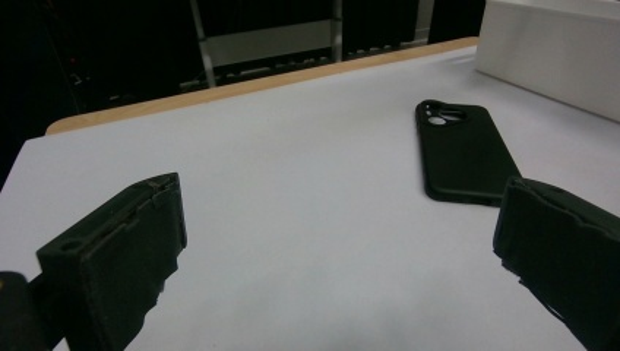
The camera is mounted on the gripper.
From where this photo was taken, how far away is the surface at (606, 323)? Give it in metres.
0.062 m
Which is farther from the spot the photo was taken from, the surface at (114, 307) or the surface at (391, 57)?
the surface at (391, 57)
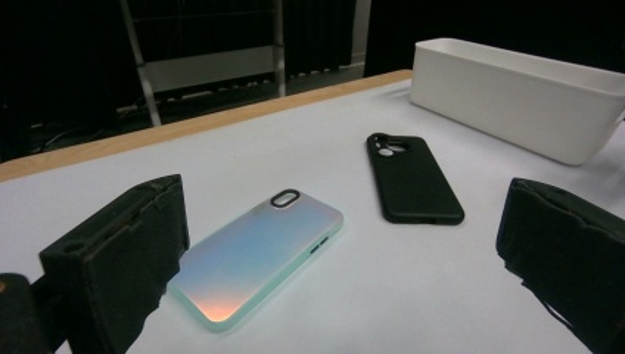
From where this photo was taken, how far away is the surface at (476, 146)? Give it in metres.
0.426 m
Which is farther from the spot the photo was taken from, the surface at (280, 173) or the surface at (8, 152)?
the surface at (8, 152)
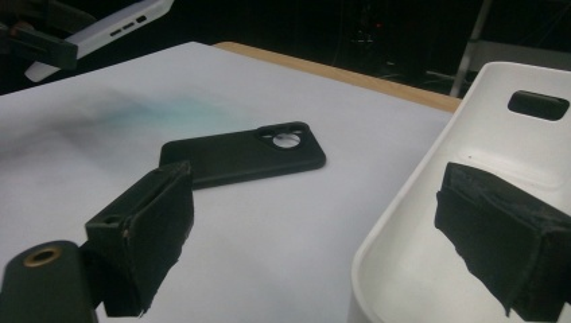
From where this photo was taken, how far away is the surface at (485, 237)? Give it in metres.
0.074 m
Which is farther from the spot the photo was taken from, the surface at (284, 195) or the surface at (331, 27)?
the surface at (331, 27)
